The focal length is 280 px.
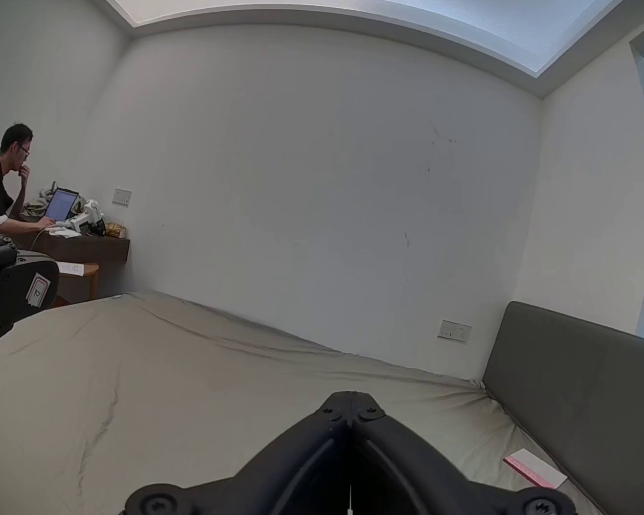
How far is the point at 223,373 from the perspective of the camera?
872mm

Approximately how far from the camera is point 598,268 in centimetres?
70.6

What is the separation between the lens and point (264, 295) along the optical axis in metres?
1.440

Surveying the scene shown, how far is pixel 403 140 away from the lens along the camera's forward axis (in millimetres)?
1366

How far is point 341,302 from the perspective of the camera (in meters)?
1.395

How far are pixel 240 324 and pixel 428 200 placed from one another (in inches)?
45.80

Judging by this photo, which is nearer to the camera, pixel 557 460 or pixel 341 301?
pixel 557 460

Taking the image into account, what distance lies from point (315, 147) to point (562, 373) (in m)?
1.542

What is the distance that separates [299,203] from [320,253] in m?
0.284

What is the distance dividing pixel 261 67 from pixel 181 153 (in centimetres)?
71.3

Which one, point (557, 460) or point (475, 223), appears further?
point (475, 223)

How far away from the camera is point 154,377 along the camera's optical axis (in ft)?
2.312

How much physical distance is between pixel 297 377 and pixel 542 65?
219.8 centimetres

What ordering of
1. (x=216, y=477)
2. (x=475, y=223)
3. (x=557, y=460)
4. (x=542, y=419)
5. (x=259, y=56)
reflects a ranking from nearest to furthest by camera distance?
(x=216, y=477)
(x=557, y=460)
(x=542, y=419)
(x=475, y=223)
(x=259, y=56)

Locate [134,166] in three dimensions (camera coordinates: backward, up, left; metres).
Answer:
(-1.543, 0.619, 1.264)

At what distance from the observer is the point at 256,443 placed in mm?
569

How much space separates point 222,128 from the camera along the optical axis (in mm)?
1476

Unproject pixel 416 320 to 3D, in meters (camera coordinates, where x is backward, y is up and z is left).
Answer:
(-1.352, -0.323, -0.488)

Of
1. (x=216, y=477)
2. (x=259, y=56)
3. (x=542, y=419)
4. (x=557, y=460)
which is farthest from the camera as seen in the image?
(x=259, y=56)

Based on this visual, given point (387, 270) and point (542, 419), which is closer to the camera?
point (542, 419)

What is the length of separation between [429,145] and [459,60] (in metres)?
0.690

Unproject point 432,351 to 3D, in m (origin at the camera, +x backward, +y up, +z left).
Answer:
(-1.340, -0.500, -0.584)

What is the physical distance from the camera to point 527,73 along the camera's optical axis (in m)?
1.132
